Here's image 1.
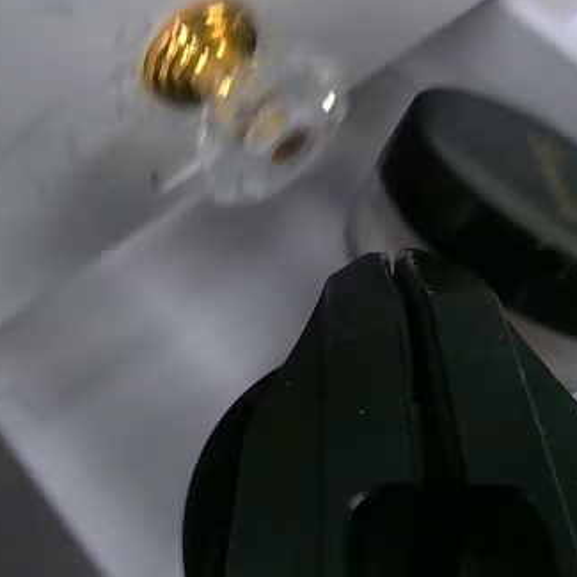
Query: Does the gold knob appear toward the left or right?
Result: left
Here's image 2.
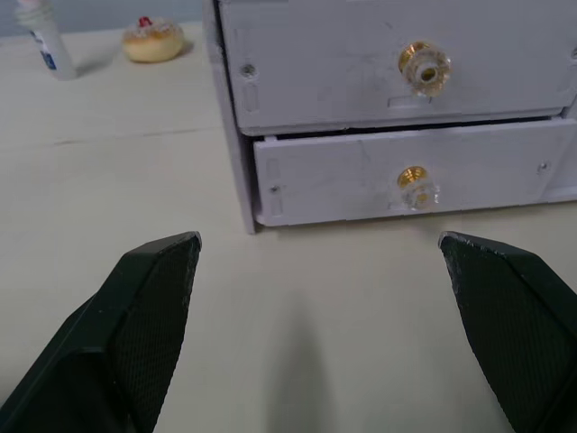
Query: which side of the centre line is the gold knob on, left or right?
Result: right
